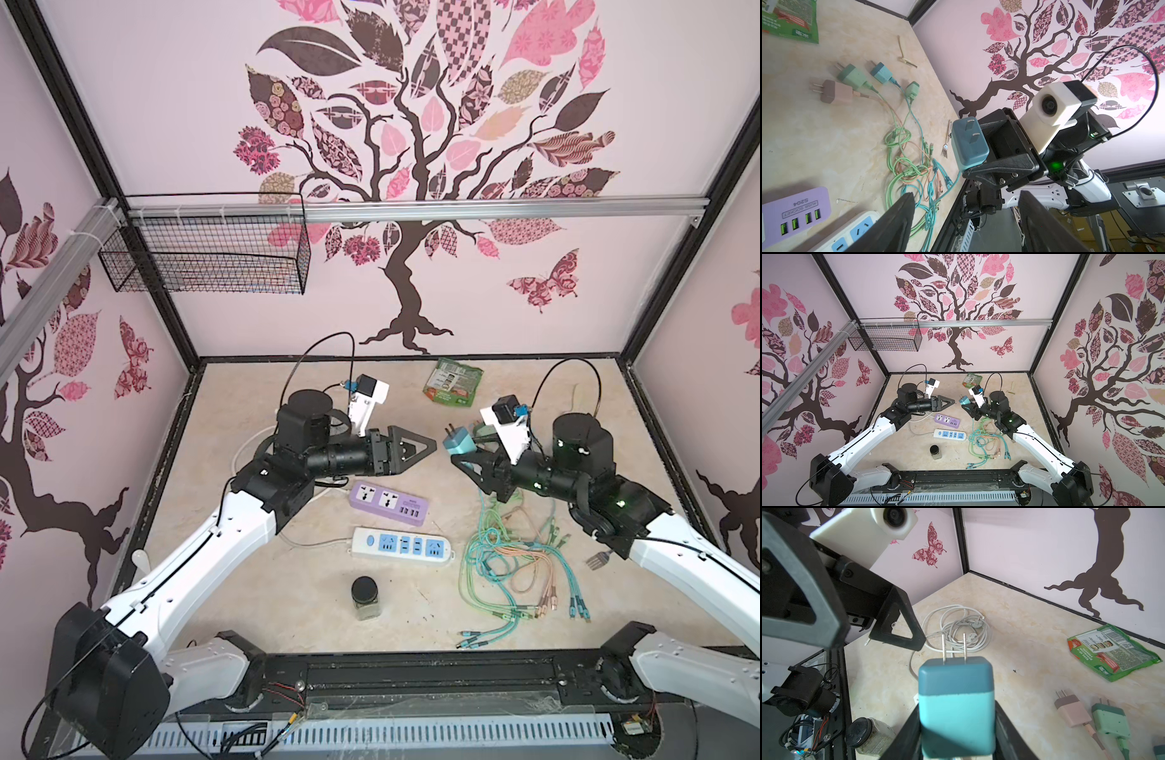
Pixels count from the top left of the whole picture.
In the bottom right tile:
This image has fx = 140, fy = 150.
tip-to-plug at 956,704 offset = 0.000 m to the right; 0.022 m up; 0.013 m back.
